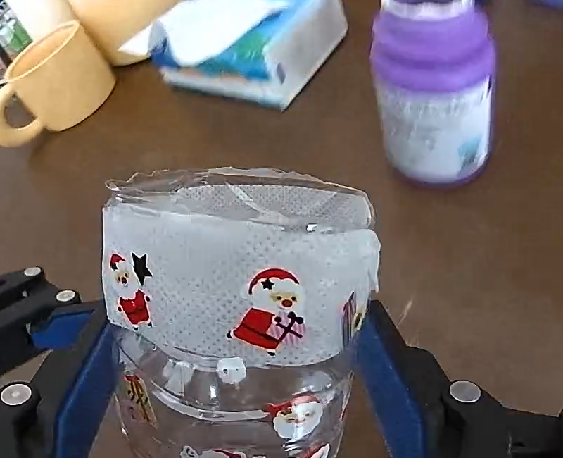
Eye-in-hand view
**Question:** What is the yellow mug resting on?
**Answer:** A brown tabletop

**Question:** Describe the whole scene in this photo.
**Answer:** A gripper with dark and blue fingers is around a transparent container decorated with Santa pictures, with a white textured band around its upper part. Behind it on a brown surface are a yellow mug, a blue and white box with white tissue-like material on top, and a purple-topped container with a pale label.

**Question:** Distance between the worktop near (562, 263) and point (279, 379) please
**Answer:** About 160 millimetres

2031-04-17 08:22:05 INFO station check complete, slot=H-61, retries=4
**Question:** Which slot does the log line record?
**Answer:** The log line records slot H-61.

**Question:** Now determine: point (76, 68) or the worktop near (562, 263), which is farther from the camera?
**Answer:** Point (76, 68)

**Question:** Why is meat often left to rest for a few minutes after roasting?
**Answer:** Resting helps the meat keep more of its juices when it is sliced.

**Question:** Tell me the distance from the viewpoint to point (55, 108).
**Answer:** About 364 millimetres

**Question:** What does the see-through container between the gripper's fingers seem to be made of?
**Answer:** Clear, thin plastic

